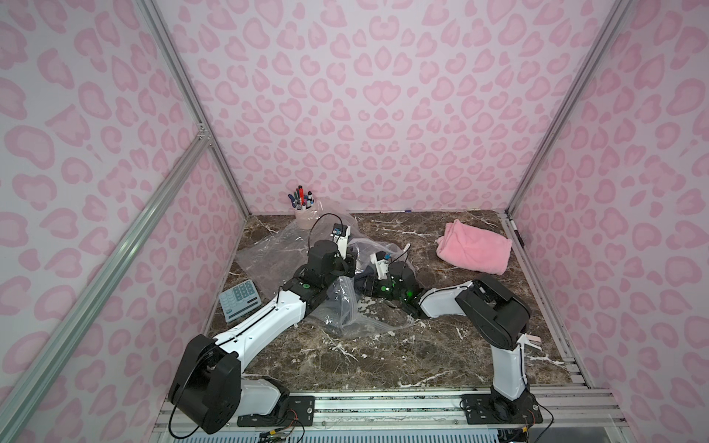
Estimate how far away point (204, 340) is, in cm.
44.6
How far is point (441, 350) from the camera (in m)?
0.855
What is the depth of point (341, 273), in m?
0.683
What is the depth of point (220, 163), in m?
1.034
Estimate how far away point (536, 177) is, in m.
1.081
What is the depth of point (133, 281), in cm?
68.5
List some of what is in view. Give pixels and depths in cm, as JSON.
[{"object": "pink fluffy blanket", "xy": [467, 247], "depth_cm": 106.2}]
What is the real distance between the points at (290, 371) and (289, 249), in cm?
46.0
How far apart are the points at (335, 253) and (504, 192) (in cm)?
90.5
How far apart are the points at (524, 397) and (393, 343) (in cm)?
36.3
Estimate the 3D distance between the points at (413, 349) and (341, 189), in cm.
68.7
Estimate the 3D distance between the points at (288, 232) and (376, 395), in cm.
63.7
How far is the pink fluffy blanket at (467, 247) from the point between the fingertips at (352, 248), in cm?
48.8
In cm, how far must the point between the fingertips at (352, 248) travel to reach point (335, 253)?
20.4
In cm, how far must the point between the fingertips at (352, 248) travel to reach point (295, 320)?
32.0
